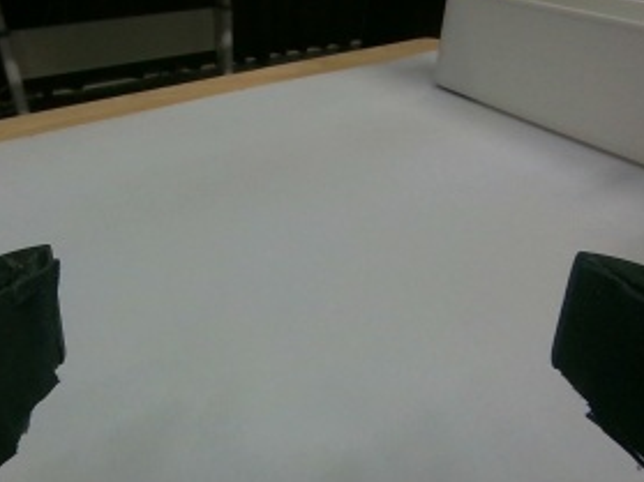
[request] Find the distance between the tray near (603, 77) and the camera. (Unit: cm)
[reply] The camera is 40.8 cm from the tray near (603, 77).
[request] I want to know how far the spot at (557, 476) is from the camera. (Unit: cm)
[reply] Roughly 19.1 cm.
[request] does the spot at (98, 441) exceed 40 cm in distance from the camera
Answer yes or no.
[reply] No.
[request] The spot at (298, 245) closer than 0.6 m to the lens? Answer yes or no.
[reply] Yes.
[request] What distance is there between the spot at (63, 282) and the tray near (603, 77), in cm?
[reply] It's about 40.8 cm.
